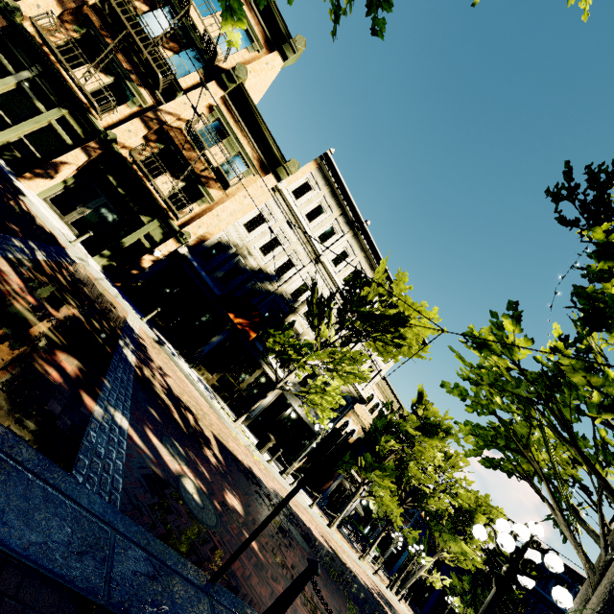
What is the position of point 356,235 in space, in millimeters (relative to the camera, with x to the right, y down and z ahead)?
(3405, -4925, 21156)

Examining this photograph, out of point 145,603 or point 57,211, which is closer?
point 145,603

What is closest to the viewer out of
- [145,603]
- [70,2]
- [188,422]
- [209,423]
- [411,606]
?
[145,603]

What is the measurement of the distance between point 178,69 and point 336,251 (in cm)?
1277

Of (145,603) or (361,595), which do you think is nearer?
(145,603)

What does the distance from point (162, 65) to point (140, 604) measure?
1854 centimetres

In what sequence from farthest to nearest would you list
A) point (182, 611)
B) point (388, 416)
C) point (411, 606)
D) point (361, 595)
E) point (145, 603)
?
point (411, 606), point (388, 416), point (361, 595), point (182, 611), point (145, 603)

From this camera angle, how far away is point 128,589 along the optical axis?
2.21m

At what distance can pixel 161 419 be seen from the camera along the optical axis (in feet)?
20.5

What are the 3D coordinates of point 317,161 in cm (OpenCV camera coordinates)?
(63, -908, 1917)

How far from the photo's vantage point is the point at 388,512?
20.9 meters

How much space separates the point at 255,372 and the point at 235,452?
8.43m

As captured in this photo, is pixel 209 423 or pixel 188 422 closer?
pixel 188 422

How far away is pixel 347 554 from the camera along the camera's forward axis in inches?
664

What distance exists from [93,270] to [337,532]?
801 inches

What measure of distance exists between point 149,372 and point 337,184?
16253mm

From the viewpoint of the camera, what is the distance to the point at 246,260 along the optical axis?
17.8 metres

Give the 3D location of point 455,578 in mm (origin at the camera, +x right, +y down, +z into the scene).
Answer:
(15405, 28167, 31906)

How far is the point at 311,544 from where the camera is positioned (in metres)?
10.2

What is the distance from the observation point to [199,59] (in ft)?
50.3

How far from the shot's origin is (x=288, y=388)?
757 inches

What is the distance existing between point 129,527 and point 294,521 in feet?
31.5

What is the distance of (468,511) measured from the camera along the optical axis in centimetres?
2291
